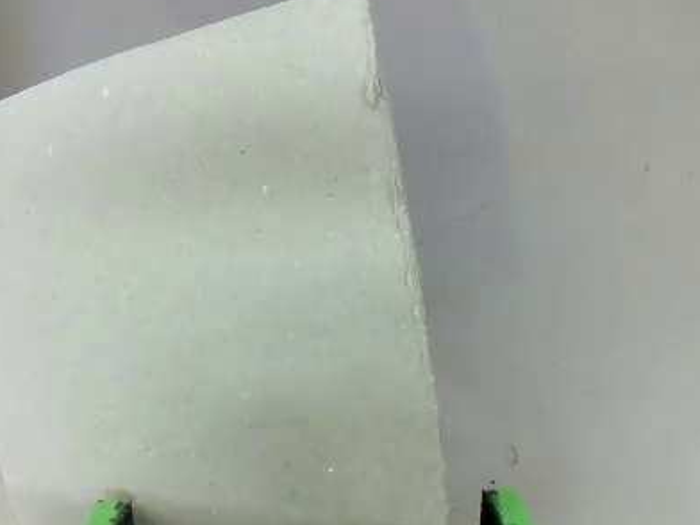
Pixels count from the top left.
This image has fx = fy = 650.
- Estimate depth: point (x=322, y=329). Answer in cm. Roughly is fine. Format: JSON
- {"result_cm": 12}
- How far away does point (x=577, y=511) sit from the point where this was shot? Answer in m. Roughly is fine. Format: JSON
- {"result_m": 0.31}
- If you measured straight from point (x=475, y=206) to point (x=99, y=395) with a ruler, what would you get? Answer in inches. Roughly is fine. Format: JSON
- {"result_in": 8}
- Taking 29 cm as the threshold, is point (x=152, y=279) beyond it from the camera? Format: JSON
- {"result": false}
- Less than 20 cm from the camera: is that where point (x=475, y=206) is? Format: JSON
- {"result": false}
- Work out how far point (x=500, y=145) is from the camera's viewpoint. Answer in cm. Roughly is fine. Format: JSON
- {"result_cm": 29}
